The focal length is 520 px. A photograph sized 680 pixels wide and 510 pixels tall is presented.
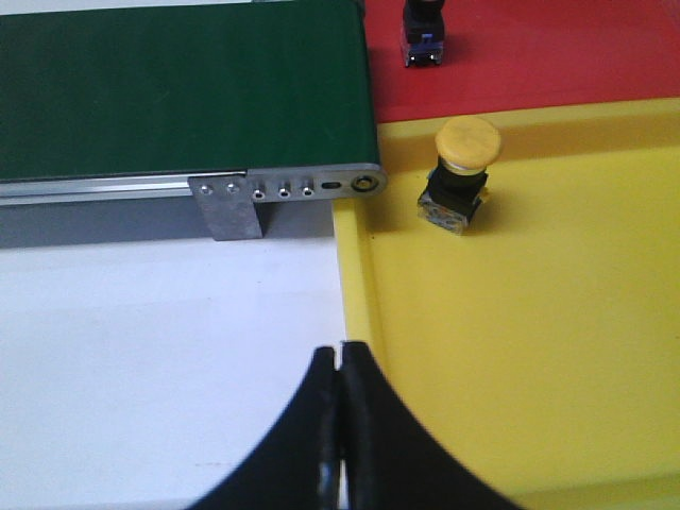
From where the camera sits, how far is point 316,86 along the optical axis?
333 millimetres

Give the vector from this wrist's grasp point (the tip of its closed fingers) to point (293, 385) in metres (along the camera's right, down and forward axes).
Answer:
(-0.028, 0.051, 0.190)

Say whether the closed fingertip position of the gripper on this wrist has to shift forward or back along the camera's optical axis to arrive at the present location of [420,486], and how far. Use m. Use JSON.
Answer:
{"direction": "back", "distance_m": 0.053}

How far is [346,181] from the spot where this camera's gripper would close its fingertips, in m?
0.201

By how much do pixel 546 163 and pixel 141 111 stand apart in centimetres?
27.9

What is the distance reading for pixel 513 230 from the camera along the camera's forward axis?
1.163 ft

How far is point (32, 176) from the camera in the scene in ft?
0.979

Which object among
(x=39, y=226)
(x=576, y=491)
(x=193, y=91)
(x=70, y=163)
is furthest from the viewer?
(x=39, y=226)

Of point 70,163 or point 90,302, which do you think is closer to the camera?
point 70,163

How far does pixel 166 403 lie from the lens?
0.994 feet

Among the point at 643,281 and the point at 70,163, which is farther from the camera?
the point at 643,281

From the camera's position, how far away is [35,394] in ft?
1.007

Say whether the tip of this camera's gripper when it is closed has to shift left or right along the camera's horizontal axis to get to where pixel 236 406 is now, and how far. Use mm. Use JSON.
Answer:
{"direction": "left", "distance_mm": 61}

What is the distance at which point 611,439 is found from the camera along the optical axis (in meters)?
0.286

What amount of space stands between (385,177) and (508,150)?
0.402 feet

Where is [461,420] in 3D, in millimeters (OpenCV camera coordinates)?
(69, 99, 293)

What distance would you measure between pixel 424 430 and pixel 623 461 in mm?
260

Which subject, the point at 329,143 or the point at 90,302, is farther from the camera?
the point at 90,302

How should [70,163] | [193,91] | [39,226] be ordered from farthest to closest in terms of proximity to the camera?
[39,226] → [193,91] → [70,163]

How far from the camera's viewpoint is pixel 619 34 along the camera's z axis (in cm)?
45.6

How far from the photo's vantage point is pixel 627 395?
0.297m

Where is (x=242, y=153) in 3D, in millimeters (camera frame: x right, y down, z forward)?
(-55, -52, 305)

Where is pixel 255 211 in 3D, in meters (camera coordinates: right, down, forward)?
(-0.051, -0.019, 0.329)

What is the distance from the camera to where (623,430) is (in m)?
0.288

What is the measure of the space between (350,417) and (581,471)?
0.806ft

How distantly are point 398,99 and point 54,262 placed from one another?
0.917 feet

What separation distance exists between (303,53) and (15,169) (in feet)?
0.615
